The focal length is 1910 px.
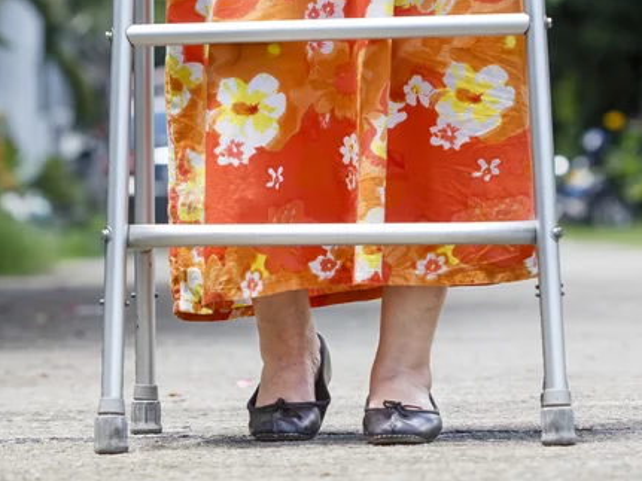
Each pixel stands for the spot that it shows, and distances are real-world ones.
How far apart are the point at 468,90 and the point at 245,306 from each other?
1.89ft

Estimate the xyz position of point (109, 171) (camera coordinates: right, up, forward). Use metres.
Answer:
(-0.35, 0.11, 3.16)

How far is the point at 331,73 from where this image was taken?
10.7ft

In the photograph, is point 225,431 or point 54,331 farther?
point 54,331

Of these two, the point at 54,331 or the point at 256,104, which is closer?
the point at 256,104

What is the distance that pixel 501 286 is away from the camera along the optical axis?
9642 millimetres

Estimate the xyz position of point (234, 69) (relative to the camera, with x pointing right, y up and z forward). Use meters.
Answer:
(-0.15, 0.29, 3.24)

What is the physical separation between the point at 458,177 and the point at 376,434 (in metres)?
0.47

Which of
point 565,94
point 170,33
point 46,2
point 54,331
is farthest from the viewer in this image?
point 565,94

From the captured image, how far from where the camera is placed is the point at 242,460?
2.91m

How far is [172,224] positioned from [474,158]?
531 millimetres

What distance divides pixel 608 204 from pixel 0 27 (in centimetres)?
898

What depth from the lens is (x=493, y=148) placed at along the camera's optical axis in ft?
10.8

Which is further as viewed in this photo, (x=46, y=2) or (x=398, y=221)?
(x=46, y=2)

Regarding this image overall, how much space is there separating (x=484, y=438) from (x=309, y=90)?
25.8 inches

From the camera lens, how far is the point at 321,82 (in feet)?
10.7

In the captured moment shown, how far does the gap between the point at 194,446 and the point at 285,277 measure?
321 mm

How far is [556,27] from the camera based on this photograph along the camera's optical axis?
1084 inches

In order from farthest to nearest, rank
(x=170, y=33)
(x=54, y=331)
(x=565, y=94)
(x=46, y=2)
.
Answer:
(x=565, y=94) > (x=46, y=2) > (x=54, y=331) > (x=170, y=33)

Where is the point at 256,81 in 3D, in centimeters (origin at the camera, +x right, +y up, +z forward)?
(-11, 27, 323)

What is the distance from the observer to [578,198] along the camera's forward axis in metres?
28.9

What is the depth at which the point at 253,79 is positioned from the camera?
3.23 meters

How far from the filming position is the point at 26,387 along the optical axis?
453cm
